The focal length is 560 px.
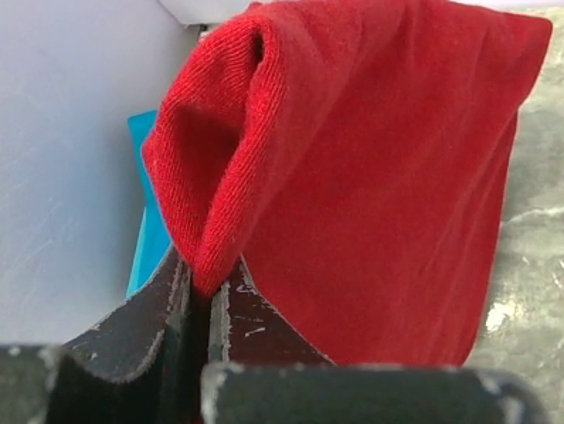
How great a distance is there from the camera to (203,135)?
12.2 cm

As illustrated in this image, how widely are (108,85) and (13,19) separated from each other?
0.360 ft

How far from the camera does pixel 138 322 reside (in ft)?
0.29

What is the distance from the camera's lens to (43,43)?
1.296ft

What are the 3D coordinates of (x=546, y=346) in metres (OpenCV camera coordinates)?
(0.175, 0.089, 0.386)

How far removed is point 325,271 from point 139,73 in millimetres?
391

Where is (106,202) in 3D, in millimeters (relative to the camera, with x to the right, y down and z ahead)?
(-155, -9, 479)

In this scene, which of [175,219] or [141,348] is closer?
[141,348]

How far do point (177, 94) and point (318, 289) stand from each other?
0.08 m

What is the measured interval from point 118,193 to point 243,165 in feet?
1.33

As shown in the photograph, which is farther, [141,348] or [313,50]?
[313,50]

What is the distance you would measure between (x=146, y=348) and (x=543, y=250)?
37.6 cm

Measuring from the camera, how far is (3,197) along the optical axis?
37.5 cm

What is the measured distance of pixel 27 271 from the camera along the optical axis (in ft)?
1.32

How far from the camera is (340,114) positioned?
17.0cm

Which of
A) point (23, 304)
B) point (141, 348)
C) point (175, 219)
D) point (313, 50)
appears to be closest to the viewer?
point (141, 348)

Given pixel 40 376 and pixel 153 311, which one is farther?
pixel 153 311

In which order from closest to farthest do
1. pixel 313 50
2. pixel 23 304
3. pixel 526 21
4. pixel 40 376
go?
pixel 40 376, pixel 313 50, pixel 526 21, pixel 23 304

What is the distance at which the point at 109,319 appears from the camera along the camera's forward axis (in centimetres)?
9.0

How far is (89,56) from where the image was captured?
1.454 ft

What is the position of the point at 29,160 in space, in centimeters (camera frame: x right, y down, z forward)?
(-18.7, -3.8, 39.3)

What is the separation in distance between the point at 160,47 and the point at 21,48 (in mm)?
176

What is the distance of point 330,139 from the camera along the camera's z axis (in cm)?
17.0
